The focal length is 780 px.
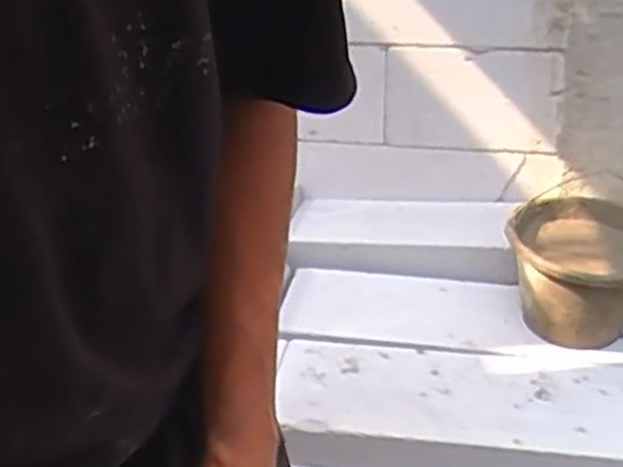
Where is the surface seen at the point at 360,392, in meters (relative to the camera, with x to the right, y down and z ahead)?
(0.075, 0.242, 1.183)

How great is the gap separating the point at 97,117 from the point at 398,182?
1.409 meters

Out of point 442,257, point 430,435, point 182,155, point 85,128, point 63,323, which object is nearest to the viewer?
point 85,128

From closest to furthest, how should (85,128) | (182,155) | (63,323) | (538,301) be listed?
(85,128), (63,323), (182,155), (538,301)

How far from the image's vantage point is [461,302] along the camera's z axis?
1392 millimetres

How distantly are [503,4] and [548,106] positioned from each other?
0.695 feet

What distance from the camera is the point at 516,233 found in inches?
48.07

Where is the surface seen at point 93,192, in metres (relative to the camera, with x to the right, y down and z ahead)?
(-0.078, -0.015, 0.284)

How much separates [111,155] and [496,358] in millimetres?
1048

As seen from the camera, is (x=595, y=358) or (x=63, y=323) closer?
(x=63, y=323)

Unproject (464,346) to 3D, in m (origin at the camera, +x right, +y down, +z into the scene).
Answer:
(0.251, 0.186, 1.268)

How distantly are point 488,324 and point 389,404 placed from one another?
0.898 feet

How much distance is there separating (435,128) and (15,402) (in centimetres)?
132.3

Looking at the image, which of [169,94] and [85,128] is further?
[169,94]

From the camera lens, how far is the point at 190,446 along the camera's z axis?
0.550 metres

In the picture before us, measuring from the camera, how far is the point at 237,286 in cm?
45.9

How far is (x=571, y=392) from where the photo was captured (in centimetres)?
116.4

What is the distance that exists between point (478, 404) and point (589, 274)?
0.259m

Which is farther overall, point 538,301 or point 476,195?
point 476,195

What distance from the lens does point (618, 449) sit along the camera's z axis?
1049mm

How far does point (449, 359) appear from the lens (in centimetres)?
124.0

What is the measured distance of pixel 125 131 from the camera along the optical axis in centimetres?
28.2

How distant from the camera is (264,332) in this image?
0.473 m
